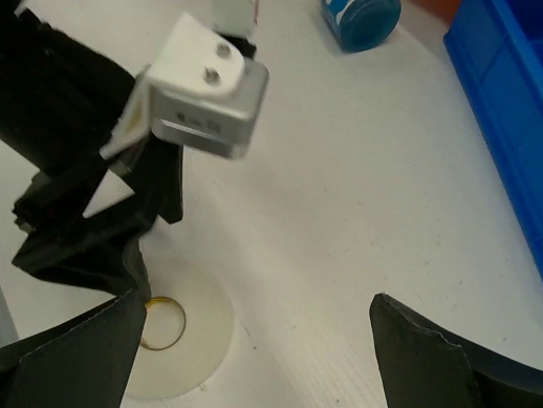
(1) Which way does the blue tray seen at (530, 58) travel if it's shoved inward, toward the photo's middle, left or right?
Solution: left
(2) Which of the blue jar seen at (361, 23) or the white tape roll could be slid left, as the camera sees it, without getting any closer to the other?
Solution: the white tape roll
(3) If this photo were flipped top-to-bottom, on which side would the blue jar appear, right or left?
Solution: right
